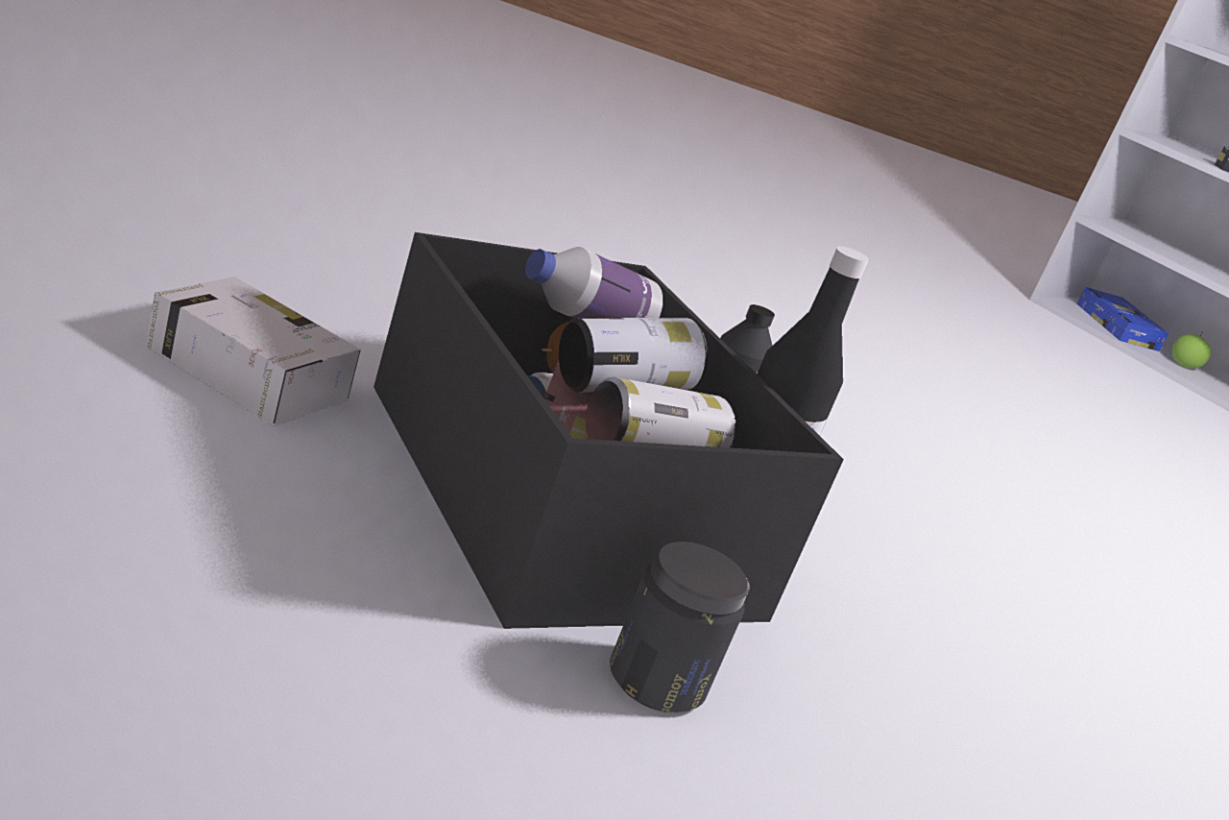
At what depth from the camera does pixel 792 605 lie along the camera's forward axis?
1145 millimetres

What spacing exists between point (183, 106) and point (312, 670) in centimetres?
125.8

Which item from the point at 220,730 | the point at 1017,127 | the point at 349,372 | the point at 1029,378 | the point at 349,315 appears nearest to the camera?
the point at 220,730

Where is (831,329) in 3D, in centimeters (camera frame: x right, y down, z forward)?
(19.3, -7.2, 112.2)

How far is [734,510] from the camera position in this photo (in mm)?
1015

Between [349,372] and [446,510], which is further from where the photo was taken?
[349,372]

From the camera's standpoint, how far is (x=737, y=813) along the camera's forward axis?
87.2 cm

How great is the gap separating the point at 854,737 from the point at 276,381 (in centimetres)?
58.1

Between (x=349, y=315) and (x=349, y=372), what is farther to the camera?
(x=349, y=315)

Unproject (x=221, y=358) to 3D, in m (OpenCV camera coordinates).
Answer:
(-0.358, -0.047, 1.144)

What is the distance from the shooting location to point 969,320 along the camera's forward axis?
7.206 ft

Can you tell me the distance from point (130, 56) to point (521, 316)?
3.575ft

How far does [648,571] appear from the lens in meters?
0.938

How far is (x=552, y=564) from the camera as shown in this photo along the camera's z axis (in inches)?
37.84

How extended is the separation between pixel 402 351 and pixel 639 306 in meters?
0.233

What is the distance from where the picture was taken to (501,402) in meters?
1.005

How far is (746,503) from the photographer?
1.017 metres
